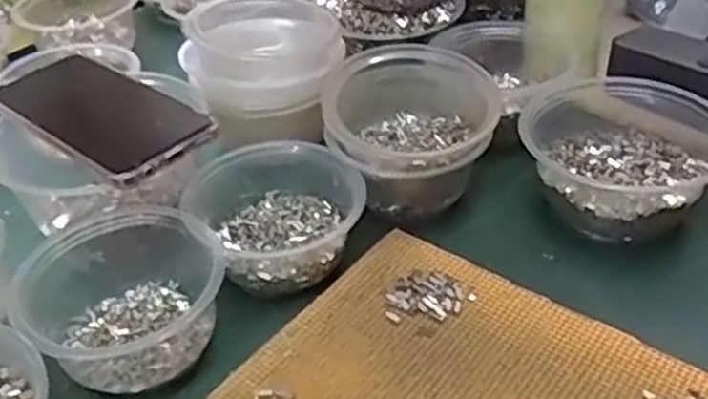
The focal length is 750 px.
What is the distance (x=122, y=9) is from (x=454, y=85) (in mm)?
378

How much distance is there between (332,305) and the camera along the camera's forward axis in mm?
460

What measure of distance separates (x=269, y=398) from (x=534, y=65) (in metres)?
0.381

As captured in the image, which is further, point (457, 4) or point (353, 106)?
point (457, 4)

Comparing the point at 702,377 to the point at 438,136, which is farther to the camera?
the point at 438,136

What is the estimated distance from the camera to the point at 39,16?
0.783 metres

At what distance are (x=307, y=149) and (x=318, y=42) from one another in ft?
0.434

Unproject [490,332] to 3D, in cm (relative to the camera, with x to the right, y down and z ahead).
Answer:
(7.9, 7.7, 43.3)

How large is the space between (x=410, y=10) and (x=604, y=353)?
0.350 meters

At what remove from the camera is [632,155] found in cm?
54.7

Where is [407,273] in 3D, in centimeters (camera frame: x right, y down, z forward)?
(3.4, 4.6, 47.2)

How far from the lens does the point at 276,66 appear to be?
554mm

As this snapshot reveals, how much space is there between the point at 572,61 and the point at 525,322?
0.825ft

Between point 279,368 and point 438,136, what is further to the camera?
point 438,136

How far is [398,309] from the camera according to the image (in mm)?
452

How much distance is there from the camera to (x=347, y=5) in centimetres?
66.8

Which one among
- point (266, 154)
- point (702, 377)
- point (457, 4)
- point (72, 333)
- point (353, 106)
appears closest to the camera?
point (702, 377)

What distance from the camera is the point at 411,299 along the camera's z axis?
45.5 centimetres

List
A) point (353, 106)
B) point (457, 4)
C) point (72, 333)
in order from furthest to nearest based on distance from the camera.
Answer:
point (457, 4) → point (353, 106) → point (72, 333)

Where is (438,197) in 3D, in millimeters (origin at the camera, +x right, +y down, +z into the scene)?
(59, -2, 524)

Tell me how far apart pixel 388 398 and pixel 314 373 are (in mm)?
44

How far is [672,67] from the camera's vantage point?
1.883ft

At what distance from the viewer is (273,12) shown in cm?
60.3
